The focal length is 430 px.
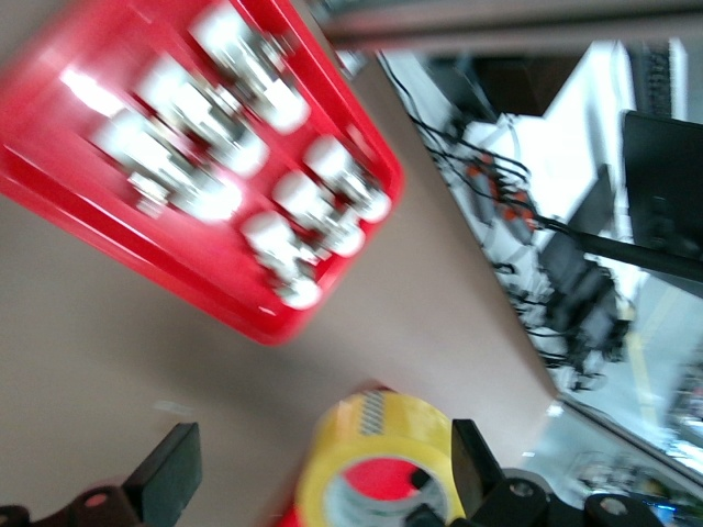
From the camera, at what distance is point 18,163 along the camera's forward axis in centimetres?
30.6

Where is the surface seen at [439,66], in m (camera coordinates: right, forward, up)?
(0.102, 0.510, 0.243)

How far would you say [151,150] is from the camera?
34.0cm

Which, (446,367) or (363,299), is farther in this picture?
(446,367)

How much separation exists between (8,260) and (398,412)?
0.321 meters

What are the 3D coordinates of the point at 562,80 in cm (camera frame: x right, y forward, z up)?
(27.1, 55.1, 24.5)

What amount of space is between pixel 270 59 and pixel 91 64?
0.137 m

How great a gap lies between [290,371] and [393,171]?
283 mm

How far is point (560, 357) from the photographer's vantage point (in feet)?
3.404

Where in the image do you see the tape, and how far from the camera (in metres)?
(367, 444), 0.252 metres

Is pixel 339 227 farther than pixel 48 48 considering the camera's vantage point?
Yes

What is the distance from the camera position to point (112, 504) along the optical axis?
101mm

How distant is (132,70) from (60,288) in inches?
7.48

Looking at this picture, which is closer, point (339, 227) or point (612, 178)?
point (339, 227)

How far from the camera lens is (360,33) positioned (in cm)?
39.4

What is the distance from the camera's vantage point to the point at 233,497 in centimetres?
56.7

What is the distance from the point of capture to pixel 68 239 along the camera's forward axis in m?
0.350

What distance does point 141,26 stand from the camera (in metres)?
0.323
